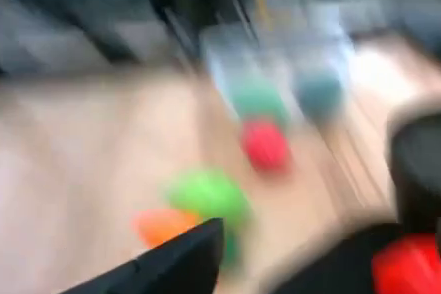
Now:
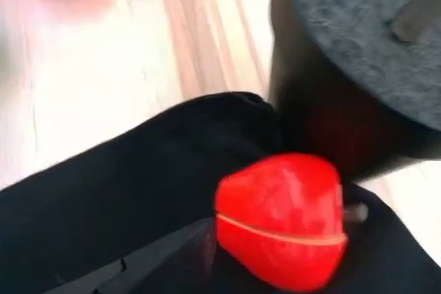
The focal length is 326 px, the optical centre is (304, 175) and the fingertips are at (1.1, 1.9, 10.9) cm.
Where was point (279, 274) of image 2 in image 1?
out of view
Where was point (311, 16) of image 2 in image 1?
[410, 168]
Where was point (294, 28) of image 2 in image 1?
[403, 176]
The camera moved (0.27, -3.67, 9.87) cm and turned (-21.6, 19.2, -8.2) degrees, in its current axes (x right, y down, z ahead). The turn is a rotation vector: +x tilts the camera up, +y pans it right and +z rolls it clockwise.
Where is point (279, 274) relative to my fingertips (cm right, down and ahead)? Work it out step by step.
Match in image 1: out of view, so can't triangulate
Estimated depth ≈ 13.0 cm
Right of the camera = (x - centre x) * depth / focal length = (279 - 304) * 13.0 / 326 = -1.0 cm
Down from the camera = (y - centre y) * depth / focal length = (274 - 175) * 13.0 / 326 = 3.9 cm
From the fingertips = (right, down, depth) - fingertips = (-1.0, 3.9, 13.0) - (1.1, 1.9, 10.9) = (-2.1, 2.0, 2.1) cm
If I closed now, would that point be between the fingertips? no
